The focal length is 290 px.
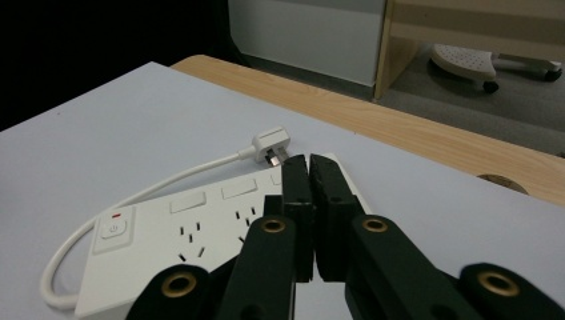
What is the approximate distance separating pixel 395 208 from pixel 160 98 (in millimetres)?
354

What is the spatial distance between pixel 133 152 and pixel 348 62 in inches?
50.96

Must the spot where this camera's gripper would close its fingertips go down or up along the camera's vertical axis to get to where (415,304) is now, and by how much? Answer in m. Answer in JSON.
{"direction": "down", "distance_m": 0.017}

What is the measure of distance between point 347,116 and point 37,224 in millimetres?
357

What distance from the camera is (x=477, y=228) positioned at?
0.749 ft

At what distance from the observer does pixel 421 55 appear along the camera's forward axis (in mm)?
1808

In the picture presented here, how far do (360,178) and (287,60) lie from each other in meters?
1.449

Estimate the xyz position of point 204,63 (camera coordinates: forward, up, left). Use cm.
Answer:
(55.0, 18.3, 14.7)

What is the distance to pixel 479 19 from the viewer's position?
3.524ft

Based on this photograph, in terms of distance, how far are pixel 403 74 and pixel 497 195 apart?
1.581 metres

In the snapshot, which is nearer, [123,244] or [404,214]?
[123,244]

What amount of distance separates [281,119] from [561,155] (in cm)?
130.5

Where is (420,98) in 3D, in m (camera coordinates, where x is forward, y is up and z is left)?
(1.467, 0.314, -0.704)

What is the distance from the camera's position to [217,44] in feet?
4.341

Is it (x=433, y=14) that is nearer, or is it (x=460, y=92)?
(x=433, y=14)

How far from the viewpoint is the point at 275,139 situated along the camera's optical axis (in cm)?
28.0

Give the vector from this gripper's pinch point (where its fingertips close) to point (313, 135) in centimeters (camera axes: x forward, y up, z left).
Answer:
(21.8, 3.4, -2.7)

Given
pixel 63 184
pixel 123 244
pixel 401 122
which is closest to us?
pixel 123 244

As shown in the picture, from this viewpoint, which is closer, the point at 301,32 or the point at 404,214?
the point at 404,214

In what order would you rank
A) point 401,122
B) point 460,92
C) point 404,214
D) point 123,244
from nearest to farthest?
1. point 123,244
2. point 404,214
3. point 401,122
4. point 460,92

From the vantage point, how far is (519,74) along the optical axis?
1.559 metres

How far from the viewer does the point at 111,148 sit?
34.4 centimetres

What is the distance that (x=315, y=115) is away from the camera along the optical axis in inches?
15.55

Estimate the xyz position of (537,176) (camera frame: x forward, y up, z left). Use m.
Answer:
(0.287, -0.017, -0.256)

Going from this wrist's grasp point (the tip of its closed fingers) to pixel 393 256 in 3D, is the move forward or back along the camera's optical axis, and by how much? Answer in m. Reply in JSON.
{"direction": "back", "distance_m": 0.054}

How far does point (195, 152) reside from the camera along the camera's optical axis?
32.5 cm

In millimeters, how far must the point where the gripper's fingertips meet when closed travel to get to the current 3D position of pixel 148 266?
150
